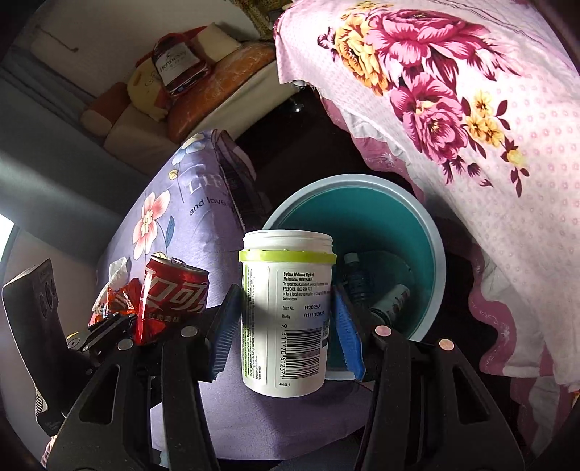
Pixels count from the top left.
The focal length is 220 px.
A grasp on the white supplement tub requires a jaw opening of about 0.045 meters.
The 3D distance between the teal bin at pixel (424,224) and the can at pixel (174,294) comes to 0.237 meters.
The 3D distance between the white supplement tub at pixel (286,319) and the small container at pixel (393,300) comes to 0.313 meters.
